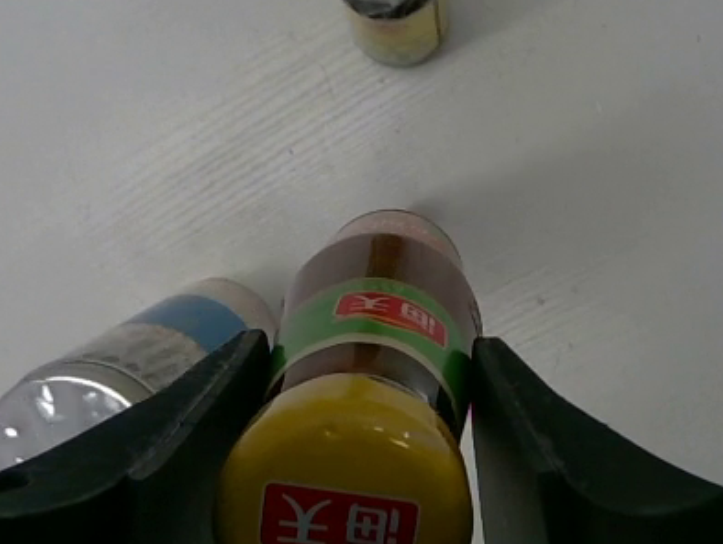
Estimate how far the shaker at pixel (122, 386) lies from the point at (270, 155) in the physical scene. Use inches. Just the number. 6
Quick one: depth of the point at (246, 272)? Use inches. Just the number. 14
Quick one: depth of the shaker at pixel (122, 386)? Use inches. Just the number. 8
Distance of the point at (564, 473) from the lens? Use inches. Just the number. 3
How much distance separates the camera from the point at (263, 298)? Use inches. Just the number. 14
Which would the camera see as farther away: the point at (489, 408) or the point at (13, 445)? point at (13, 445)
